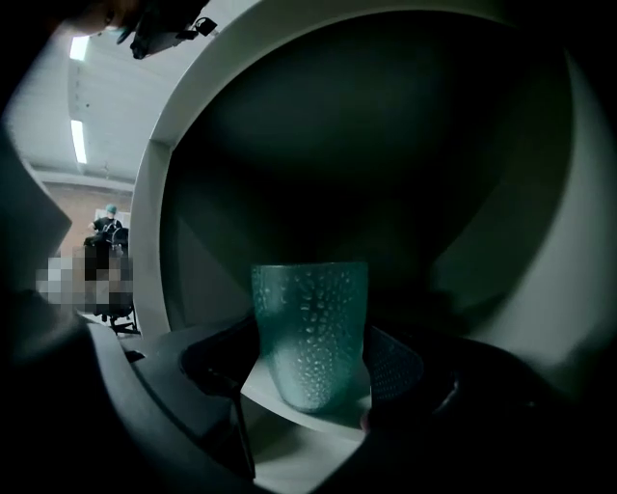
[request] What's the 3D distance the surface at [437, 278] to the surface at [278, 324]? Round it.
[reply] I'd say 29 cm.
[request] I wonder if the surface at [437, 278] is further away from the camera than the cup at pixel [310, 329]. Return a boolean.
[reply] true
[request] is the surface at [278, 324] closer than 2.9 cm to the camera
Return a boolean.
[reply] false
